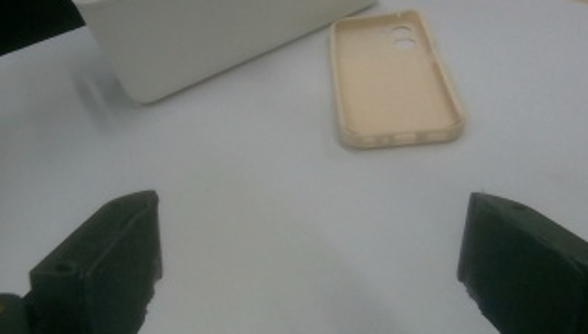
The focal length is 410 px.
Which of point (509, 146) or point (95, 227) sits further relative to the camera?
point (509, 146)

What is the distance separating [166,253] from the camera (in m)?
0.237

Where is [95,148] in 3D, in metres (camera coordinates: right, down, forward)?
(-0.157, -0.015, 0.316)

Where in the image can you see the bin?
[232,12]

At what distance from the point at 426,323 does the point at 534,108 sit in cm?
17.6

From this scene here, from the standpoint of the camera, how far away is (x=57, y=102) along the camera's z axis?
37.1cm

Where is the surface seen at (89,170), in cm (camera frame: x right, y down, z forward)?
(-15.3, 0.3, 29.8)

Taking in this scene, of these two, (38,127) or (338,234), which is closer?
(338,234)

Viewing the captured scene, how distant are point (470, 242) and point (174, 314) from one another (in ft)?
0.542

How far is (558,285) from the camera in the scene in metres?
0.070

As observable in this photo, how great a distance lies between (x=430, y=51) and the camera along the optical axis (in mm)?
345

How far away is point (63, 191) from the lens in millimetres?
286

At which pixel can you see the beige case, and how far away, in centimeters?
(394, 80), 32.6 centimeters

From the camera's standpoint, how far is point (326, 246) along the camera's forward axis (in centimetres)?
22.8

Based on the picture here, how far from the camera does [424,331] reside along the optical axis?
0.188 metres

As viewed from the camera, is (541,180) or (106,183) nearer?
(541,180)

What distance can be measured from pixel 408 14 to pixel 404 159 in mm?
181

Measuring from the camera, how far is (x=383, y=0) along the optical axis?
1.385 ft

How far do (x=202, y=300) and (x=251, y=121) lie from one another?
0.147m
